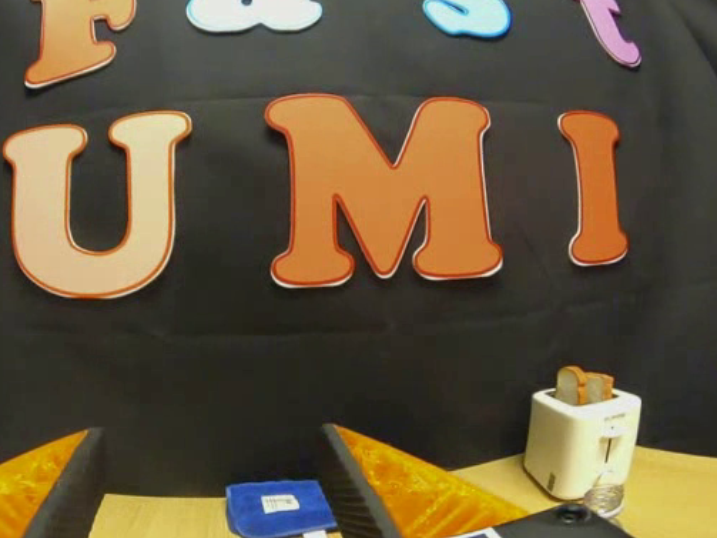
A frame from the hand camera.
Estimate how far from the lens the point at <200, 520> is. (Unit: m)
0.565 m from the camera.
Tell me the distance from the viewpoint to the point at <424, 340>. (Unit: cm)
The camera is 70.1 cm from the point at <424, 340>.
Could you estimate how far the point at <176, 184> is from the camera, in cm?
It's about 61.2 cm away.
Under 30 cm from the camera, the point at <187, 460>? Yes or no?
no
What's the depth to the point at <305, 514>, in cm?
Estimated at 57.2 cm.
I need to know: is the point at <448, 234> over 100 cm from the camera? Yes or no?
no
